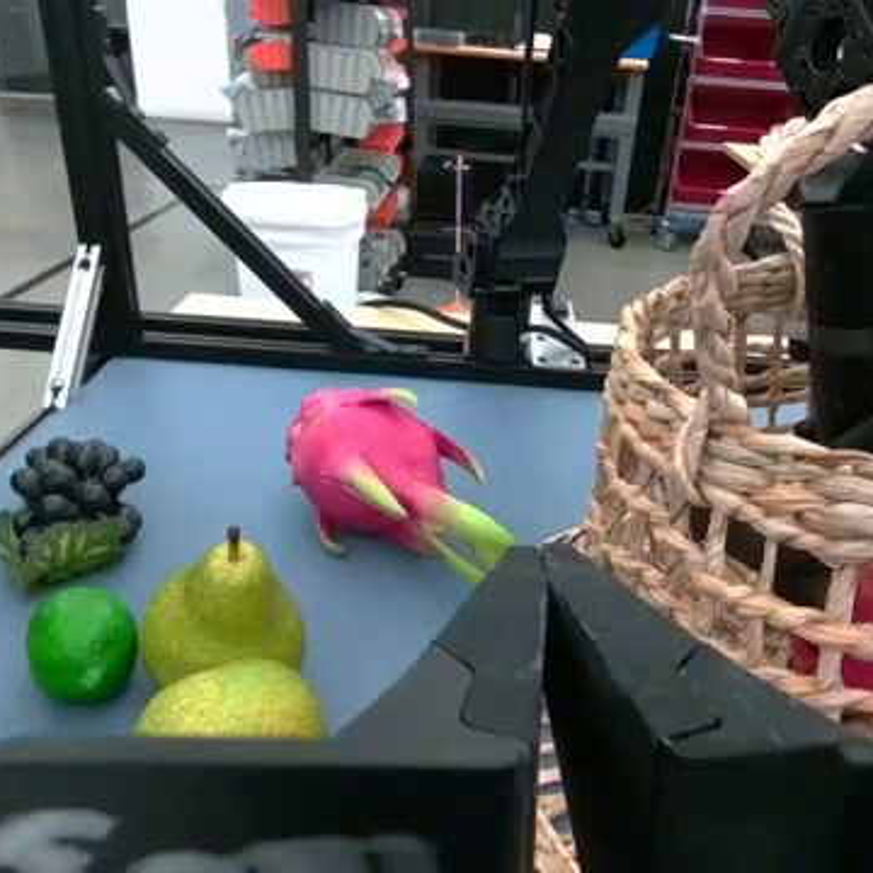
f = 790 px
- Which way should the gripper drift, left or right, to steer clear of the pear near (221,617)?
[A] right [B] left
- [A]
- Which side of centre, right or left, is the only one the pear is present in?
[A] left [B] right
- [A]
